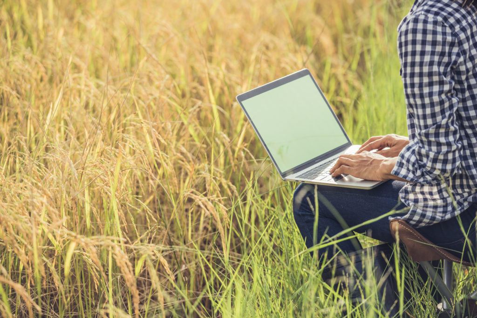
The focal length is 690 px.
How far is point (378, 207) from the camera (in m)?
1.412
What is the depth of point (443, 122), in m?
1.258
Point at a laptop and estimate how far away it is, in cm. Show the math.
Location: (299, 130)
Edge pixels: (262, 85), (350, 187)
Apparent size = √((350 − 262)² + (187 − 85)²) = 135 px
Actual size ≈ 32.0 cm
Distance = focal length × actual size / apparent size = 690 × 32.0 / 135 = 163.6 cm
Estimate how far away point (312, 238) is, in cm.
150.1
